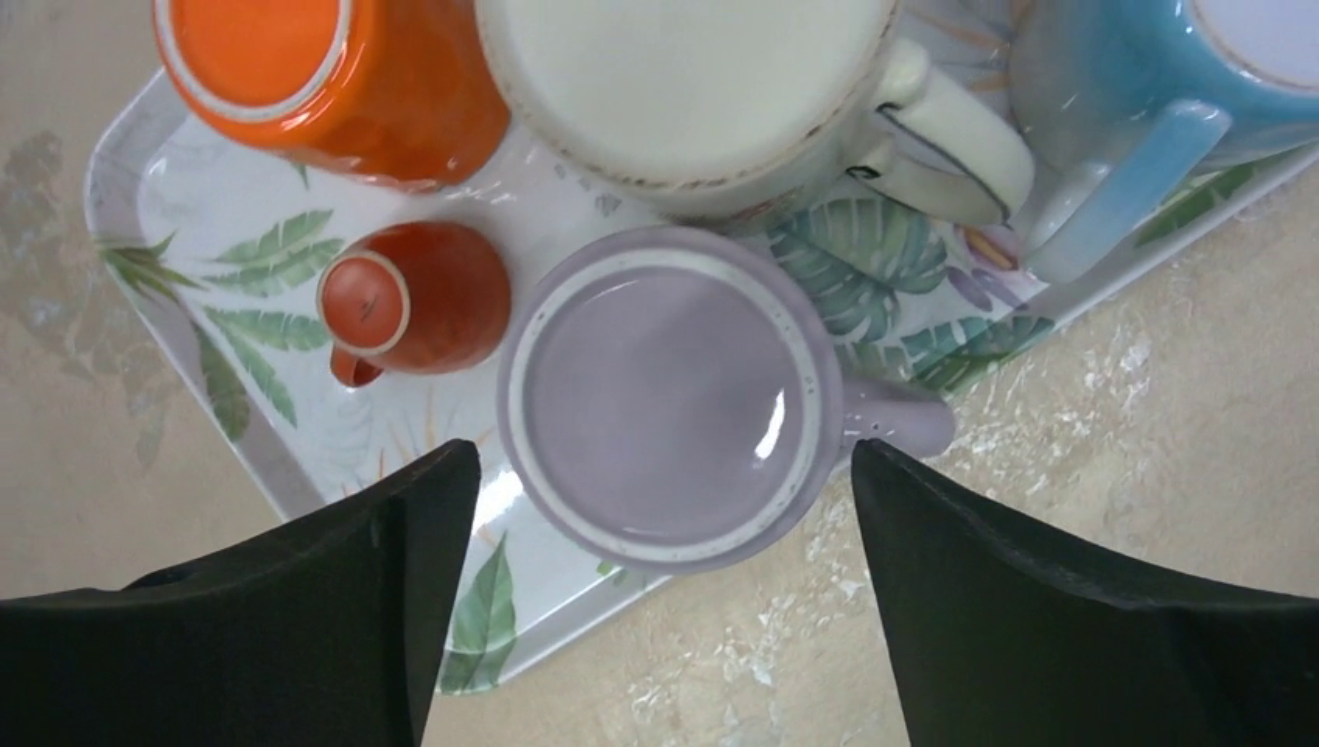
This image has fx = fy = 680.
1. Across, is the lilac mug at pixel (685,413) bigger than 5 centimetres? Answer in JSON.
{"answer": true}
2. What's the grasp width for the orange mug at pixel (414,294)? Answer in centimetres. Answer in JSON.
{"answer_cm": 7.1}
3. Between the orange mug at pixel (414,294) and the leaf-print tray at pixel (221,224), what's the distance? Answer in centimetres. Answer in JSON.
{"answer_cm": 14.7}
